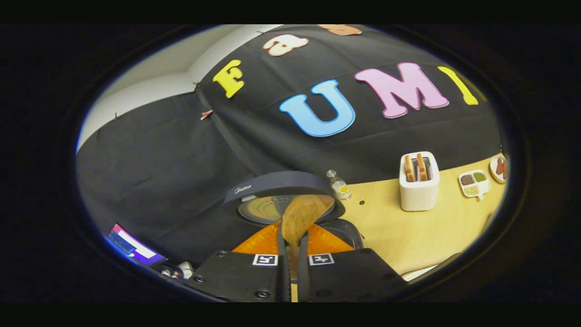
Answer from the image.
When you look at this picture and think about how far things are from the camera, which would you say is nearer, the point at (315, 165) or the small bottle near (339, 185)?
small bottle near (339, 185)
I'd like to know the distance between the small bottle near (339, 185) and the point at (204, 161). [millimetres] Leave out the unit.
908
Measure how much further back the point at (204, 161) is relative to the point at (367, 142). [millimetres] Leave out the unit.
312
